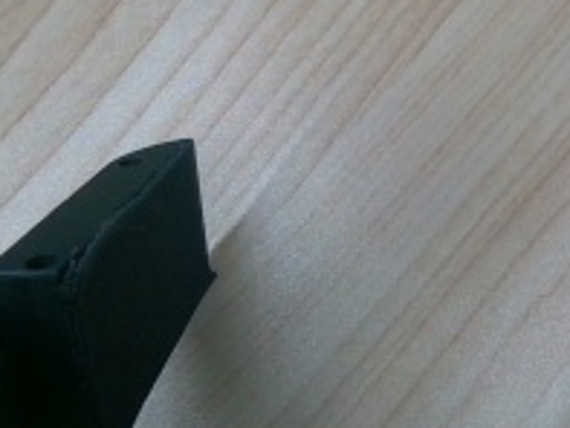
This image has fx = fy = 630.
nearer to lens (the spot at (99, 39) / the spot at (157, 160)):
The spot at (157, 160)
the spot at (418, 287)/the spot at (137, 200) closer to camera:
The spot at (137, 200)
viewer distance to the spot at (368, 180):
11.0 centimeters
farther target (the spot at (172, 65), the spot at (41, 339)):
The spot at (172, 65)
